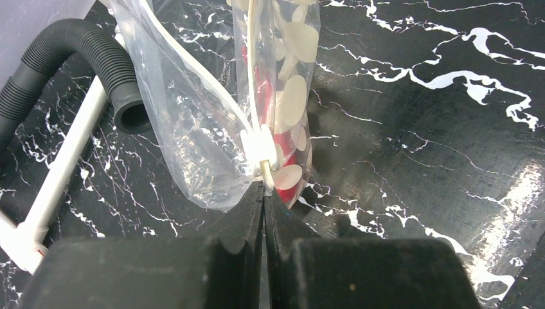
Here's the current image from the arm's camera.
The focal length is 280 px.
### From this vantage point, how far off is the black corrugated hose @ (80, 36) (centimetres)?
About 35.9 centimetres.

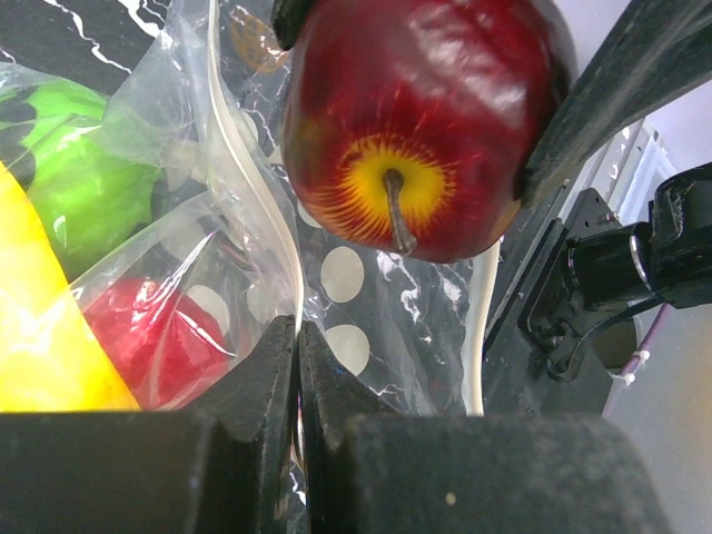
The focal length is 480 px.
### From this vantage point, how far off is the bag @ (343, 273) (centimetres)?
About 30.9 centimetres.

